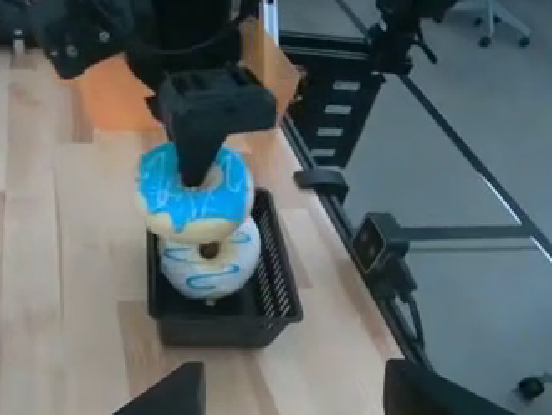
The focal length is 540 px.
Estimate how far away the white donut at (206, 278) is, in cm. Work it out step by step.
True size: about 7.7 cm
Edge pixels: (164, 275), (260, 251)
Size in the image = sqrt((260 - 164)^2 + (275 - 251)^2) = 99 px
Distance from the camera = focal length * true size / size in the image = 540 * 7.7 / 99 = 42.0 cm
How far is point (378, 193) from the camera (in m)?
2.130
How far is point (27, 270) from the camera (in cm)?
45.7
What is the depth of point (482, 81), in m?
3.017
